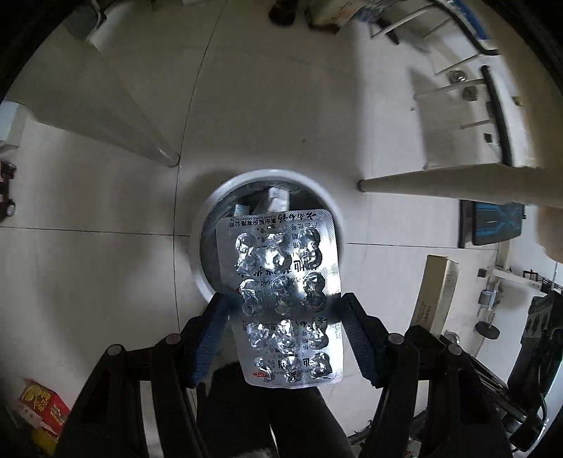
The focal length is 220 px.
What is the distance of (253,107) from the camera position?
0.51 metres

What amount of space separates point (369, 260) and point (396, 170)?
13.00 inches

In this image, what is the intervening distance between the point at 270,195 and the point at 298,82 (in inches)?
17.38

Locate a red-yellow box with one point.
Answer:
(42,405)

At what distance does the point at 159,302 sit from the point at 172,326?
3.21 inches

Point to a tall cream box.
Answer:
(436, 292)

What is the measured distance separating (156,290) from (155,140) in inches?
15.72

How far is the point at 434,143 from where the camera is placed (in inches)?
27.84

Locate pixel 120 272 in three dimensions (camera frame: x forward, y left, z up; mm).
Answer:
(464, 440, -100)

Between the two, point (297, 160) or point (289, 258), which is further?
point (297, 160)

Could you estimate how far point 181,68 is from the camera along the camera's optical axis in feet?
1.40

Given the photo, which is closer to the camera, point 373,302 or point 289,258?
point 289,258

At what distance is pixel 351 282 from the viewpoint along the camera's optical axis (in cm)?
66.7

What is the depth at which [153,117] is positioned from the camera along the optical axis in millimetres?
436

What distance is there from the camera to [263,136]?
0.53 m

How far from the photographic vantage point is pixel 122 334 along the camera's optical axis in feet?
1.58

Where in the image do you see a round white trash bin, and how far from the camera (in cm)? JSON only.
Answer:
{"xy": [208, 215], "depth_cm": 29.6}

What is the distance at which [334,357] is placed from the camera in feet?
0.30

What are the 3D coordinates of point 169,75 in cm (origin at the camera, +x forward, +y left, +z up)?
(42.1, 31.4, 44.9)

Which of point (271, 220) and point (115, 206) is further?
point (115, 206)
